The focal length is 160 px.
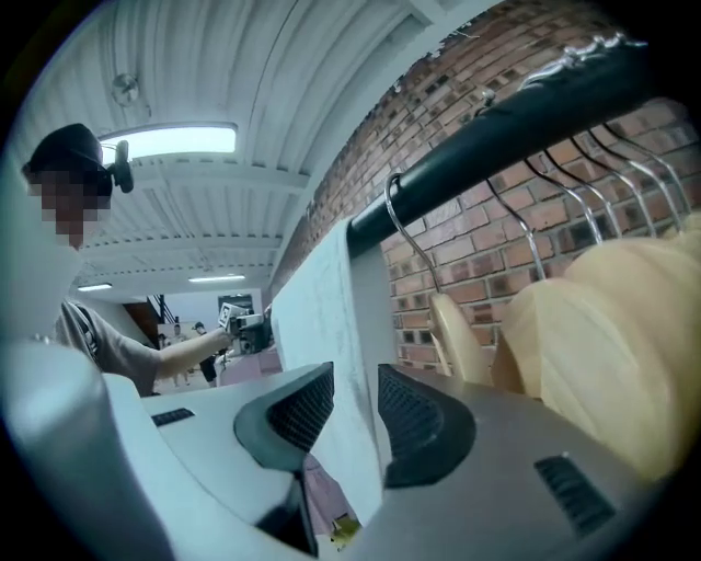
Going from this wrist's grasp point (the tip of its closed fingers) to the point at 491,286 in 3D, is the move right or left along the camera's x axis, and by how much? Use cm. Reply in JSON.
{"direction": "right", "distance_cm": 35.4}

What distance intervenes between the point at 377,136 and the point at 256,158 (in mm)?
1249

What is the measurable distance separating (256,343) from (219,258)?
142.10 inches

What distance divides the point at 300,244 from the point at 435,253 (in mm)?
1400

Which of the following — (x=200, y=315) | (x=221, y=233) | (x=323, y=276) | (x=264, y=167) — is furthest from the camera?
(x=200, y=315)

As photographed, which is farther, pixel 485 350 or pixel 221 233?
pixel 221 233

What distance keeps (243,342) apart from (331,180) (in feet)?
3.514

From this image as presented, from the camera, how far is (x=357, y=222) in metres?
0.115

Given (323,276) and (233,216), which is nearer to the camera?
(323,276)

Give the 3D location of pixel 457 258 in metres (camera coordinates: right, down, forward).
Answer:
(0.293, -0.076, 0.416)

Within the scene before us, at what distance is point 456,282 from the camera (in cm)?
42.3

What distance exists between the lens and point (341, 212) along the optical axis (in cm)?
91.4

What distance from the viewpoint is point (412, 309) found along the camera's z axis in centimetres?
55.6

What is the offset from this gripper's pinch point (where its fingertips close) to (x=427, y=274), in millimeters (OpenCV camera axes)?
(246, -86, 394)

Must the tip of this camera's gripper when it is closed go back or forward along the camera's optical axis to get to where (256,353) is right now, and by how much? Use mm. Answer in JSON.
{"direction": "forward", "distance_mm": 308}

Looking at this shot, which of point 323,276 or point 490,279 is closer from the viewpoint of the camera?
point 323,276

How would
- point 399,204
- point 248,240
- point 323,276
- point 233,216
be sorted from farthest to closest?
point 248,240, point 233,216, point 323,276, point 399,204

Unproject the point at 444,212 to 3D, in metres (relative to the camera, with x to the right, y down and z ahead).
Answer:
(0.273, -0.219, 0.434)

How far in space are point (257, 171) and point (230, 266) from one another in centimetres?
295.5

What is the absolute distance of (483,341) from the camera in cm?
35.6

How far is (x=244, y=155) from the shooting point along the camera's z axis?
109.6 centimetres

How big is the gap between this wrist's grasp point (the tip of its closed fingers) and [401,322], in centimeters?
53.8

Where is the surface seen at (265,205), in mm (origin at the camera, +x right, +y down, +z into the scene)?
(-1124, -1024, 1861)

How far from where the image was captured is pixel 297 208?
1.667 metres

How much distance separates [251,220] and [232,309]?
2.276 metres

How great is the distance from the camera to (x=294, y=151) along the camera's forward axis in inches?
48.24

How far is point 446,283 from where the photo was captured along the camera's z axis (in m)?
0.448
